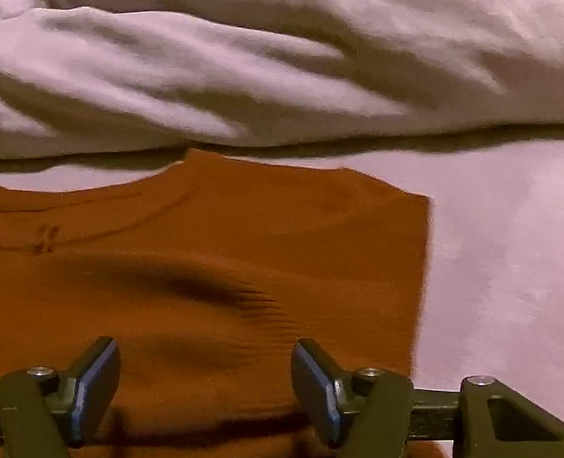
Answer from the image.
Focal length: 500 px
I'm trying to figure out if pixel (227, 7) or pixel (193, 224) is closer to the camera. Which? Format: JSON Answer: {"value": "pixel (193, 224)"}
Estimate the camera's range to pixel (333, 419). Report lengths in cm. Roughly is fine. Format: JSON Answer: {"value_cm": 9}
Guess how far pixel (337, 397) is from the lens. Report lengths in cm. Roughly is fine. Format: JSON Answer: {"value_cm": 10}
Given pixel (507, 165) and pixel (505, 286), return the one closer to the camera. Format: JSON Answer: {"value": "pixel (505, 286)"}
